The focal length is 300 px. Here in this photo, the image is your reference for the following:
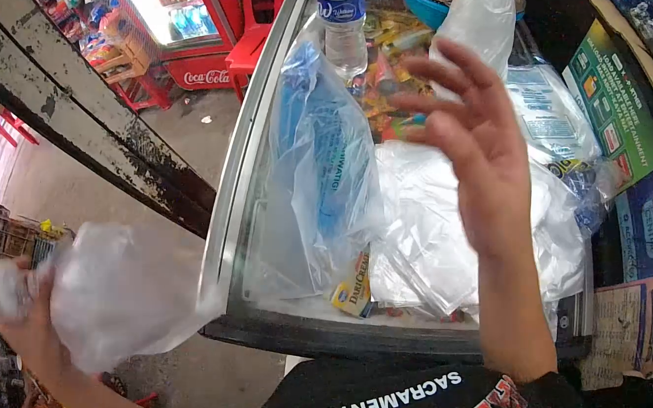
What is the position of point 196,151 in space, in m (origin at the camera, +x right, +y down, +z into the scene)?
(-0.776, -0.325, 1.687)

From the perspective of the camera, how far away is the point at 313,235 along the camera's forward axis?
27.4cm

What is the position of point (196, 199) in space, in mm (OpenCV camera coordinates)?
(-248, -12, 543)

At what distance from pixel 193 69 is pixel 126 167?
1.505m

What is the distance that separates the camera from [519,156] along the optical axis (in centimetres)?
13.8

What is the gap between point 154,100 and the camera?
76.38 inches

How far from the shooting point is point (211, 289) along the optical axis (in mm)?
423

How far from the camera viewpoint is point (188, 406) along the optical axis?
1.087 m

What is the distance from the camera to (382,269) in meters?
0.415

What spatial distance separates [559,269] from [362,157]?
0.359 meters

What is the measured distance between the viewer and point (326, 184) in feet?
0.872

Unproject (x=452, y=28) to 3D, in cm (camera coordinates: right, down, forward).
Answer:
(15.0, -21.7, 30.1)

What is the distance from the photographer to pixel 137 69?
137.2cm

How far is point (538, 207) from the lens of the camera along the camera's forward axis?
39.1cm
